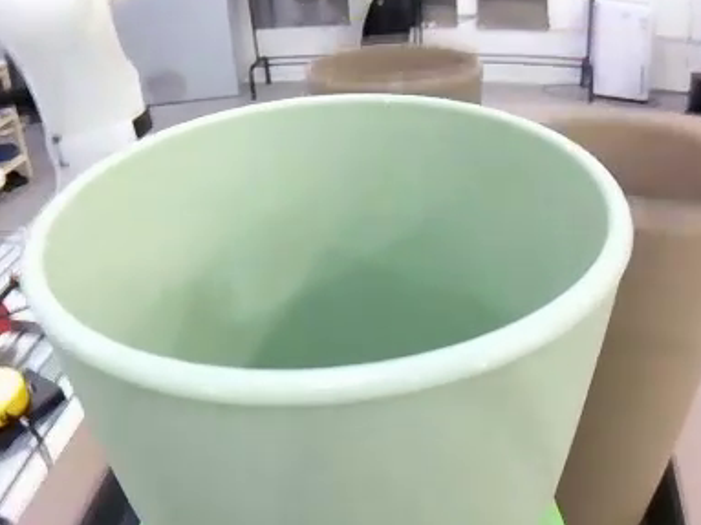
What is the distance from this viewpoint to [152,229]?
10.7 centimetres

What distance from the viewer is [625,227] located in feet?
0.253

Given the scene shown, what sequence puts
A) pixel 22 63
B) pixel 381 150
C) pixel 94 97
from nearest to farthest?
pixel 381 150, pixel 22 63, pixel 94 97

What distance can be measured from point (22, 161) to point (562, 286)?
3.557m

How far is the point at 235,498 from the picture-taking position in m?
0.068

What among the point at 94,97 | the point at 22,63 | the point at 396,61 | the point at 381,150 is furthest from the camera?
the point at 94,97

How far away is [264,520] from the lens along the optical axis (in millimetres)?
69

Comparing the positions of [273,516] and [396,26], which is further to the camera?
[396,26]

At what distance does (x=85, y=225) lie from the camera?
9.3 cm

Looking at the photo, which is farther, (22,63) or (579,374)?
(22,63)

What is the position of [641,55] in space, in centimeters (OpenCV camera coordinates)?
(165.8, -120.7, 344.4)

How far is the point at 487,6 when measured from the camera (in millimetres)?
3733

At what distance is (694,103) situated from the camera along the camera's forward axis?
9.234 feet

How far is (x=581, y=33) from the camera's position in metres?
3.709

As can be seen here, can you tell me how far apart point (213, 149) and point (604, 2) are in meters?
3.848

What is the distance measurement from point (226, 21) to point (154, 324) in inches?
157.00

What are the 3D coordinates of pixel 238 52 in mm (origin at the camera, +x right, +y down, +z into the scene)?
(-675, -1299, 3913)

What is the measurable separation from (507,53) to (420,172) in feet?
13.344

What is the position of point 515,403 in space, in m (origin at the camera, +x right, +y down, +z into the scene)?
(0.017, 0.014, 0.065)

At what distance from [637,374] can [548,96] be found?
12.496 feet

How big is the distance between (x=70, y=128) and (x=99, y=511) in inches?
17.65

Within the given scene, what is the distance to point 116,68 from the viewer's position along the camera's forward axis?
60.1cm
